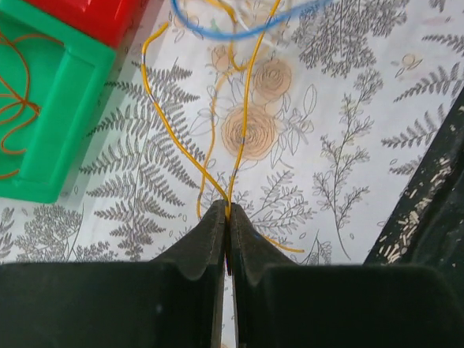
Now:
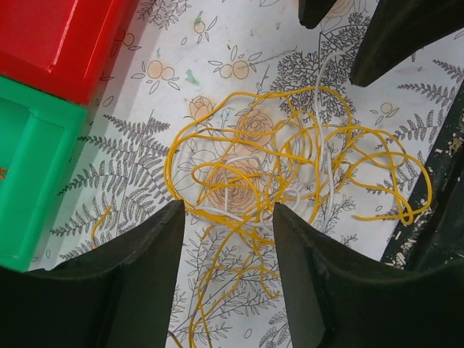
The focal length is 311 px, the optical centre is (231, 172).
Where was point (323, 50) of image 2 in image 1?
[346, 0]
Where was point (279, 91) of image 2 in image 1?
[300, 41]
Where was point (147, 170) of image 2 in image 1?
[168, 115]
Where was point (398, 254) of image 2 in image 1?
[412, 213]
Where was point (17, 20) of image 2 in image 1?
out of view
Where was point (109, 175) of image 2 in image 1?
[133, 119]
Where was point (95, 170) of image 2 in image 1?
[121, 113]
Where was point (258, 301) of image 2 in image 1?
hidden
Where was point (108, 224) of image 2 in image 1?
[130, 165]
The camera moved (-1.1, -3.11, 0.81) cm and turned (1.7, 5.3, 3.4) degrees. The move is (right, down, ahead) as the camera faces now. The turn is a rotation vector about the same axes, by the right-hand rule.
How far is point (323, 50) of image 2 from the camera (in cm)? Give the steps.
Match in image 1: (346, 0)
Lens distortion: small
With the camera's turn undone = (346, 0) rotated by (-1.7, -5.3, -3.4) degrees = (303, 11)
Shift in y = 11 - 50 = -39 px
Pixels from centre = 11 - 172 = -161 px
Depth = (focal length · move down - pixels from centre · move ahead) / shift = (311 · (-3.11) - (-161) · 0.81) / (-39) = (-967.21 - (-130.41)) / (-39) = -836.8 / (-39) = 21.5 cm
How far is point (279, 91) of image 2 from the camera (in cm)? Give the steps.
Match in image 1: (300, 41)
Lens distortion: small
With the camera's turn undone = (300, 41) rotated by (-1.7, -5.3, -3.4) degrees = (262, 51)
Shift in y = 51 - 91 = -40 px
Pixels from centre = 51 - 172 = -121 px
Depth = (focal length · move down - pixels from centre · move ahead) / shift = (311 · (-3.11) - (-121) · 0.81) / (-40) = (-967.21 - (-98.01)) / (-40) = -869.2 / (-40) = 21.7 cm
